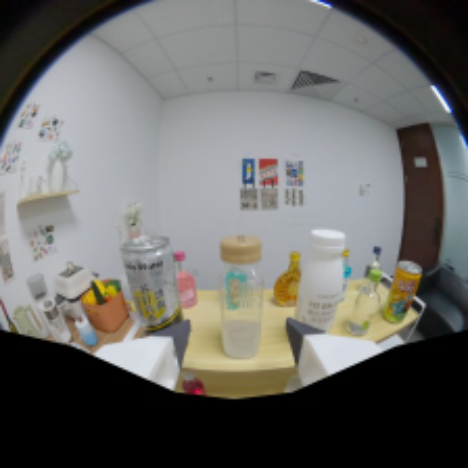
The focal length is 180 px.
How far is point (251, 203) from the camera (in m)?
1.964
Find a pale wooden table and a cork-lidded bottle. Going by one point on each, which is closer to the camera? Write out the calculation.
Pale wooden table: at (209, 314), depth ≈ 27.8 cm
Cork-lidded bottle: at (241, 295), depth ≈ 16.3 cm
Comparison: 16.3 < 27.8
Closer: cork-lidded bottle
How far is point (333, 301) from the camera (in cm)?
16.5
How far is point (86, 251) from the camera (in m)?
0.838
